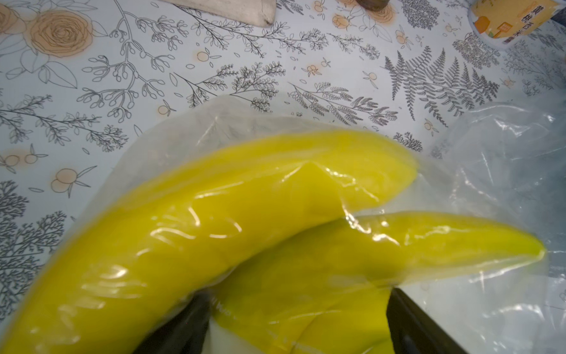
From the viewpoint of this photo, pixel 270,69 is 194mm away.
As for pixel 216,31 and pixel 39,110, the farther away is pixel 216,31.
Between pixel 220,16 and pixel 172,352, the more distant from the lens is pixel 220,16.
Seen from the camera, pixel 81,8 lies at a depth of 176mm.
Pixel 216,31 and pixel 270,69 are 56mm apart.
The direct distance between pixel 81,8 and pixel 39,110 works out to 83mm.
